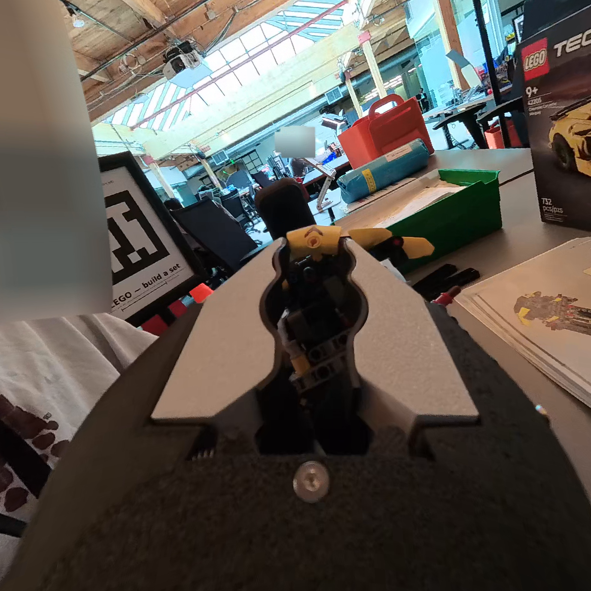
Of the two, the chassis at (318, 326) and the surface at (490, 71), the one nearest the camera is the chassis at (318, 326).
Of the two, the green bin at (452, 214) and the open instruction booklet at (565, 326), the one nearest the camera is the open instruction booklet.
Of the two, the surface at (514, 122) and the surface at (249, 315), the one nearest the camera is the surface at (249, 315).
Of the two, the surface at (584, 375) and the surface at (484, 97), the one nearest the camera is the surface at (584, 375).
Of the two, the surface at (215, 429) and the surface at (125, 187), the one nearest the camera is the surface at (215, 429).
